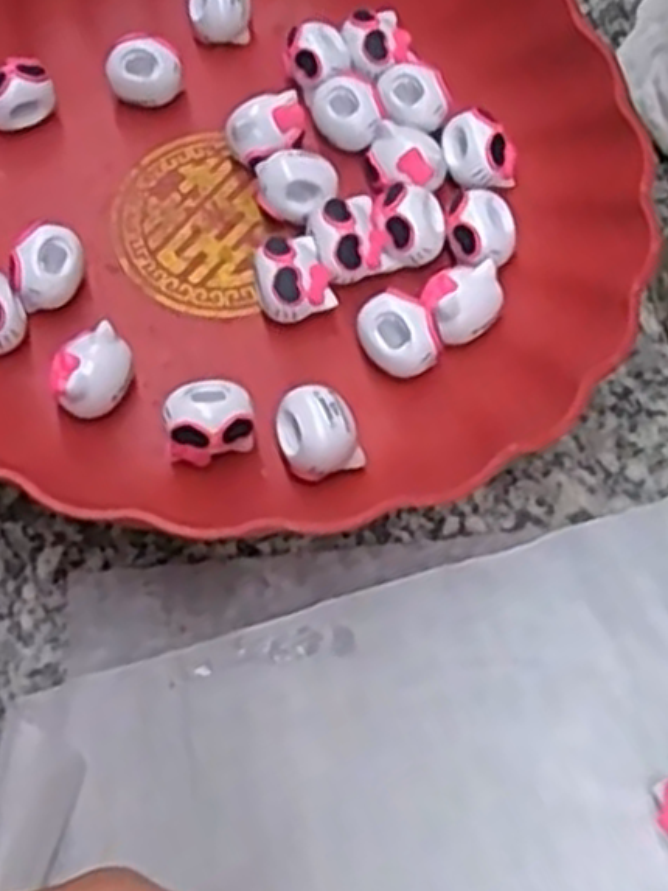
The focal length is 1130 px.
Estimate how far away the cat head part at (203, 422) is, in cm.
32.6
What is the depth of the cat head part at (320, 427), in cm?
32.4
